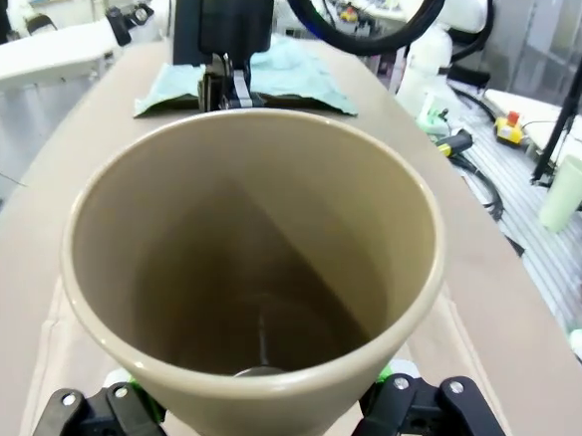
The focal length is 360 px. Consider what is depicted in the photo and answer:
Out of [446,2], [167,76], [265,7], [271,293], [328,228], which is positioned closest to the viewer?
[328,228]

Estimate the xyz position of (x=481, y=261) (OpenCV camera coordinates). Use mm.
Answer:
(207, 45, 354)

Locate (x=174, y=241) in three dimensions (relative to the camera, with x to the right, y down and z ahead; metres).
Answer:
(-0.042, 0.008, 0.125)

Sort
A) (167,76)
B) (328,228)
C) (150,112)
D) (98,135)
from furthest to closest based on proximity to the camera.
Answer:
(167,76) → (150,112) → (98,135) → (328,228)

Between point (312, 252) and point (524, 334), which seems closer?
point (312, 252)

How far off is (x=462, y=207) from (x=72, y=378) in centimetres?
45.2

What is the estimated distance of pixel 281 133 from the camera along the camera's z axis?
0.389 feet

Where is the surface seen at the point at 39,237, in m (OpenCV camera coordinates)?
(-0.264, 0.018, 0.315)

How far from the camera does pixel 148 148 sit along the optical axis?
0.340ft

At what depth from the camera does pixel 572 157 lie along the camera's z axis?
1.943 feet

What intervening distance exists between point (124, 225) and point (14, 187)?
2223 millimetres

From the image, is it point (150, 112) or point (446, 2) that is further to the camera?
point (446, 2)

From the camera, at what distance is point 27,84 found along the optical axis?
859mm

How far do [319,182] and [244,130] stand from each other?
31mm

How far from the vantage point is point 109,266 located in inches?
3.64

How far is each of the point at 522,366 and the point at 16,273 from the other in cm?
48.3

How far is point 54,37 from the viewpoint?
1102 mm

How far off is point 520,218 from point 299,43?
2.325 ft

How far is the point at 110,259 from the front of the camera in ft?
0.307

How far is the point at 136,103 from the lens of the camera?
21.61 inches

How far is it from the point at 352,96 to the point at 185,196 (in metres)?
0.591

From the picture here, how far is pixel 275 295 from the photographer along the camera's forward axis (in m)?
0.161

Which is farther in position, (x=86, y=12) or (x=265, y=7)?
(x=86, y=12)
